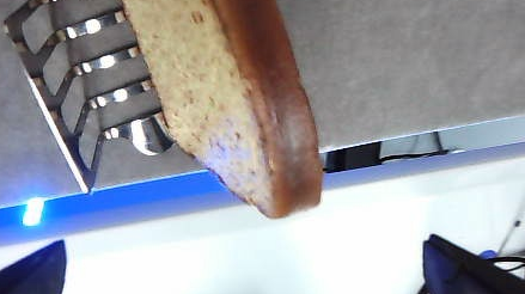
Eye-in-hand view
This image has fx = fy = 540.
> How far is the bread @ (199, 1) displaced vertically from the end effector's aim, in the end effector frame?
That's 6 centimetres up, gripper frame.
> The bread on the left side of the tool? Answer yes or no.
Yes.
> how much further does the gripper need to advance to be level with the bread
Still 5 centimetres.
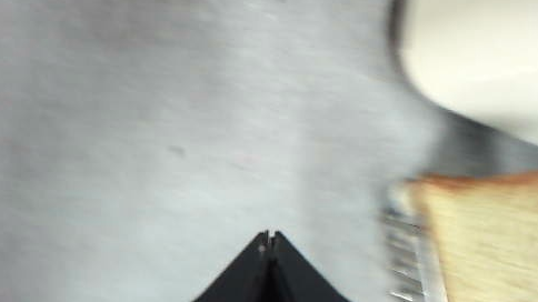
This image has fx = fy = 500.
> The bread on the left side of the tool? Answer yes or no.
No.
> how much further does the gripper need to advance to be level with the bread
Still 15 centimetres.
